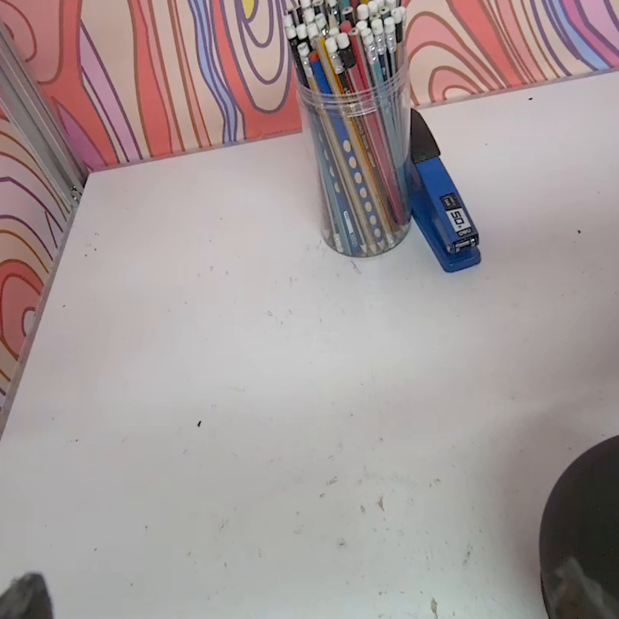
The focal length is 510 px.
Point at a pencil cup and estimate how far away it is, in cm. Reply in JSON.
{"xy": [355, 126], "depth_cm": 36.7}
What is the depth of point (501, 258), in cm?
43.4
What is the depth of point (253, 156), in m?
0.58
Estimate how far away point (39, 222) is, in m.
0.58
